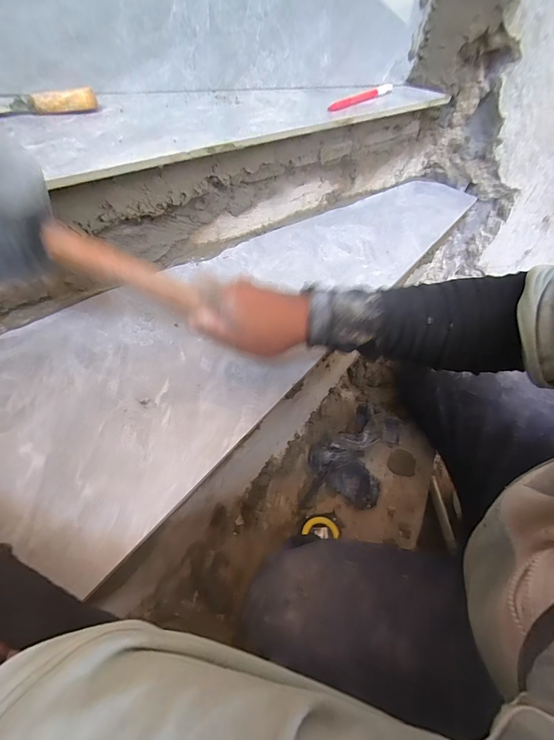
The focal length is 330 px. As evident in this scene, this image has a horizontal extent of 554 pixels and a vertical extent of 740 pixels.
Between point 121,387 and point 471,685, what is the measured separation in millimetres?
432

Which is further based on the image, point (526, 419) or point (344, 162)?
point (344, 162)

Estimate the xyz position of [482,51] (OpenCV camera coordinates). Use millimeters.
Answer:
(311, -481, 498)

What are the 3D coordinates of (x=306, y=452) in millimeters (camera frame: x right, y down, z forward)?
(54, 154, 613)

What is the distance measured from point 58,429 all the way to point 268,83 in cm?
55.9

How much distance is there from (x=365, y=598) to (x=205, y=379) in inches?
11.13

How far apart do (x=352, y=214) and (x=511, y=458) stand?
1.561ft

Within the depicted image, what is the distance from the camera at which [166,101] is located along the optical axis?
46.1 cm

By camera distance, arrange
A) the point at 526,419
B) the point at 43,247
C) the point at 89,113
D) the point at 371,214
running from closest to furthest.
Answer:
the point at 43,247 < the point at 89,113 < the point at 526,419 < the point at 371,214

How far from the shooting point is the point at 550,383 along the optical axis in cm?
29.6

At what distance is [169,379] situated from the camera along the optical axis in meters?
0.386

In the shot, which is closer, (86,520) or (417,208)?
(86,520)

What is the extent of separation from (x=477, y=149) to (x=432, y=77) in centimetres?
15.4

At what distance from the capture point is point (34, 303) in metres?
0.422

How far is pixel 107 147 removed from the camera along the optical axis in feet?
1.210

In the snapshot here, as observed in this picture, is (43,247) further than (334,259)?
No

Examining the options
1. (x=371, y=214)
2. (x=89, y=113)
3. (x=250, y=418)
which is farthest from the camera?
(x=371, y=214)

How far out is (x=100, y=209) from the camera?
383mm

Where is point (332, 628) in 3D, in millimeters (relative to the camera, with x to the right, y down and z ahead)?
(50, 233, 296)

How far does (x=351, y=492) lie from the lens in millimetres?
577

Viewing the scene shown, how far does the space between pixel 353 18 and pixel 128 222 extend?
0.435 m

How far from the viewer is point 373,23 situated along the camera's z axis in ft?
1.608

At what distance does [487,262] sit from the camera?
767 millimetres
